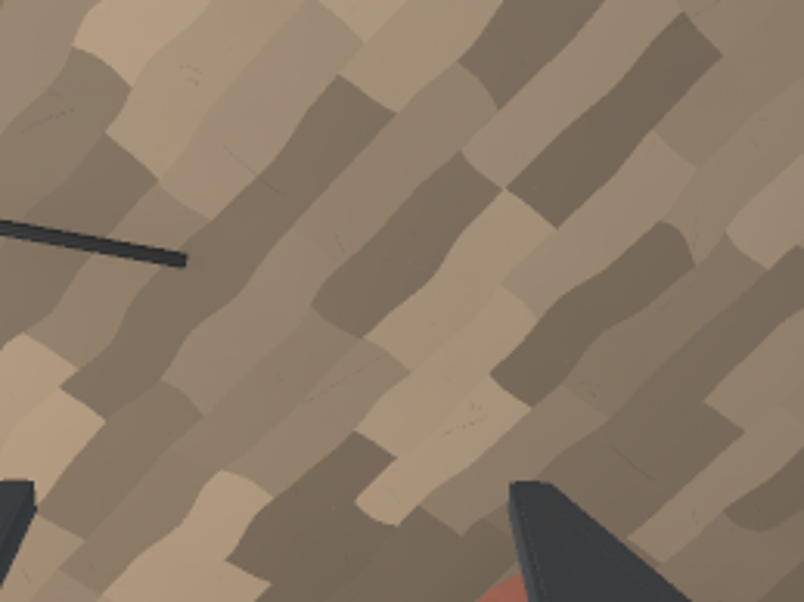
Operator: How far the fingers are from the spot at pixel (290,476)?
Robot: 0.235 metres
